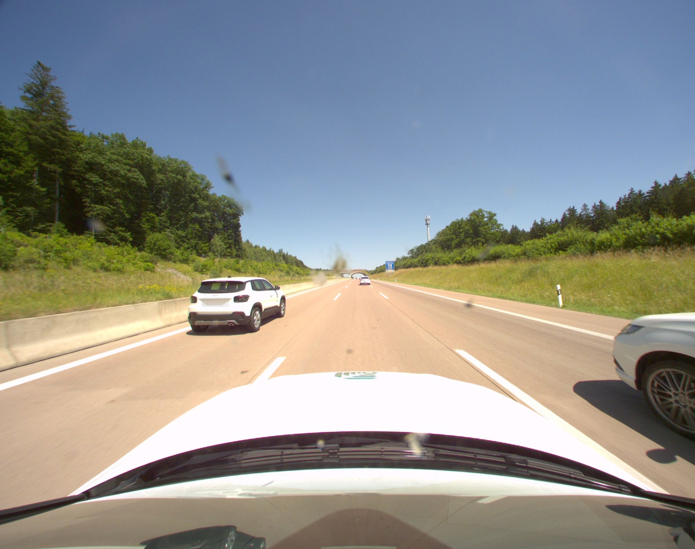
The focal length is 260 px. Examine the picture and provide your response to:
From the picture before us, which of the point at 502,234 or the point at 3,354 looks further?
the point at 502,234

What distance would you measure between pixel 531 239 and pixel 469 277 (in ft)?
36.7

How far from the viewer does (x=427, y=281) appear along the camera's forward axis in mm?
42971

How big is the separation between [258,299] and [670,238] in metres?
25.4

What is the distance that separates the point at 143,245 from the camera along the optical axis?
62237 millimetres

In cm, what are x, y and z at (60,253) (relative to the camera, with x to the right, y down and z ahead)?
(-3697, -239, 3293)

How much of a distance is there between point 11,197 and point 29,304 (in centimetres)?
5805

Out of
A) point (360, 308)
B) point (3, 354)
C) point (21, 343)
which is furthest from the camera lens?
point (360, 308)

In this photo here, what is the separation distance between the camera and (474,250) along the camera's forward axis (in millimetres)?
46984

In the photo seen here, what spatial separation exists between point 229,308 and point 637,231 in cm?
2698

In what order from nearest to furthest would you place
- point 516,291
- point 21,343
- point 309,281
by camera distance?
point 21,343, point 516,291, point 309,281

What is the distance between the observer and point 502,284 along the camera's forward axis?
874 inches

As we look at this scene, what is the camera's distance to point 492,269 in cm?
2919

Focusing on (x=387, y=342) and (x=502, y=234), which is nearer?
(x=387, y=342)

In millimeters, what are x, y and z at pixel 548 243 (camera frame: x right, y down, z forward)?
(21248, -3185, 28194)

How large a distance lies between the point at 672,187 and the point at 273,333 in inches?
4796

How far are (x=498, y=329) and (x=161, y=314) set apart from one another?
7.74m

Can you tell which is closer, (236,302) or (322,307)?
(236,302)

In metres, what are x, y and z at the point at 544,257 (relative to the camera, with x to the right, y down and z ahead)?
(17.03, -1.36, 22.99)

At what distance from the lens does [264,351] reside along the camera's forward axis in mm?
5178

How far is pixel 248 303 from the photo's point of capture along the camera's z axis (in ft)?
22.5

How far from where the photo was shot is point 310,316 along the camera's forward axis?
9764 mm

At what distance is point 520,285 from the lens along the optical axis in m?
19.6
